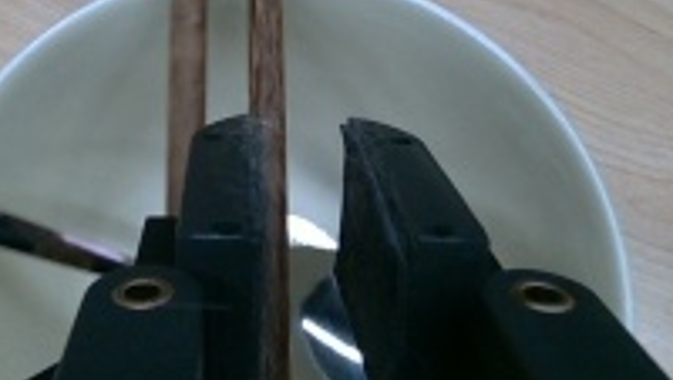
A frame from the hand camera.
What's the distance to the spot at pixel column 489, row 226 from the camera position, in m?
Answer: 0.163
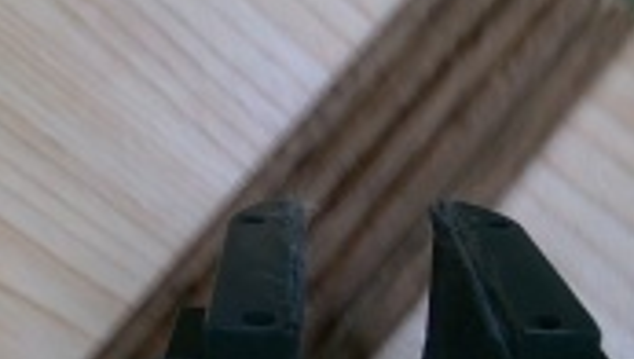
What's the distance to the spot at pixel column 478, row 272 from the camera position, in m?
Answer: 0.086
